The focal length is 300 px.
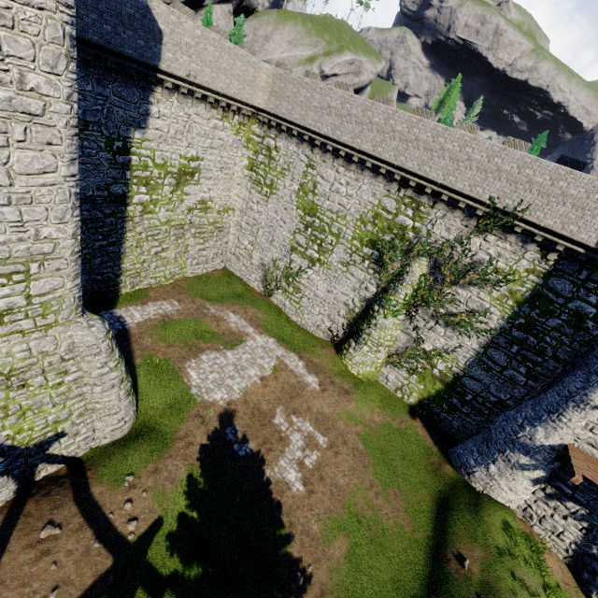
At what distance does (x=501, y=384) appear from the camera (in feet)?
59.0

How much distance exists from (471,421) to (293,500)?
507 inches

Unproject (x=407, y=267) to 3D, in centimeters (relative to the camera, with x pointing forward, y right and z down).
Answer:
(1891, 688, -198)

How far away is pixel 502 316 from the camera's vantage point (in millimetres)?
17047

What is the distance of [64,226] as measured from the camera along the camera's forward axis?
340 inches

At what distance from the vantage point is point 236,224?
85.8 ft

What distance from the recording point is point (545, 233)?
584 inches

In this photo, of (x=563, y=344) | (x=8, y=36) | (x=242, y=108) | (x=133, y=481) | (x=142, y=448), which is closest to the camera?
(x=8, y=36)

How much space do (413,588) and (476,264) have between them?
621 inches

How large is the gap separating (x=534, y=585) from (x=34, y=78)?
25.5m

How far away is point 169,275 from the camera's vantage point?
2259 cm

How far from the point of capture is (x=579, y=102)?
241 ft

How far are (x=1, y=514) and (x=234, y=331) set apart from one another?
1322 centimetres

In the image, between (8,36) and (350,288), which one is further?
(350,288)

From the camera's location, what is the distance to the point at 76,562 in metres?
9.49

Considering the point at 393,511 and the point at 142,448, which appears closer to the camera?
the point at 142,448

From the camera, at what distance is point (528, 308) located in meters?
16.3

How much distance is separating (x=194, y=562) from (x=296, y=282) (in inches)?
694

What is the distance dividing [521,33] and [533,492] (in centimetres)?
9874

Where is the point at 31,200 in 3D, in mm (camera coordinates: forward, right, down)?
(7703, -6897, -2540)

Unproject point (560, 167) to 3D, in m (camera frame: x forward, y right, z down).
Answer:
(13.83, 12.08, -6.07)

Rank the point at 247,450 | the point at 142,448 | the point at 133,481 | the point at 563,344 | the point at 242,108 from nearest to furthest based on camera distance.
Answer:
the point at 133,481
the point at 142,448
the point at 247,450
the point at 563,344
the point at 242,108

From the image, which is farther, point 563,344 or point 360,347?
point 360,347
